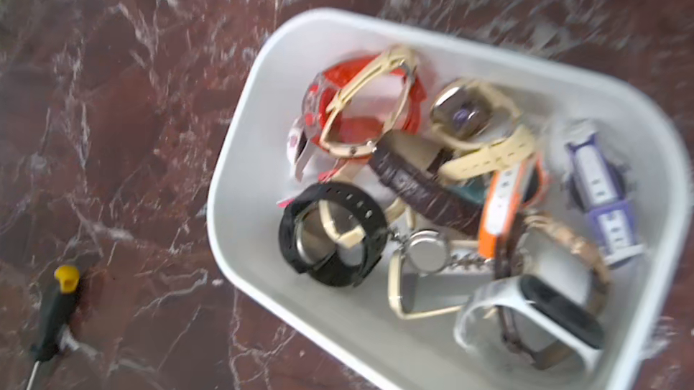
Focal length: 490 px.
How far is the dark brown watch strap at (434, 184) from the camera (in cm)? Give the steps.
Actual span ≈ 6.8 cm
Opposite edges: (381, 138), (478, 222)
Apparent span = √((478 − 381)² + (222 − 138)²) = 128 px
Distance = focal length × actual span / apparent span = 490 × 6.8 / 128 = 26.0 cm
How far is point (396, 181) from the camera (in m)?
0.27
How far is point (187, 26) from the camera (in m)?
0.45
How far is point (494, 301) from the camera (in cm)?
23.2
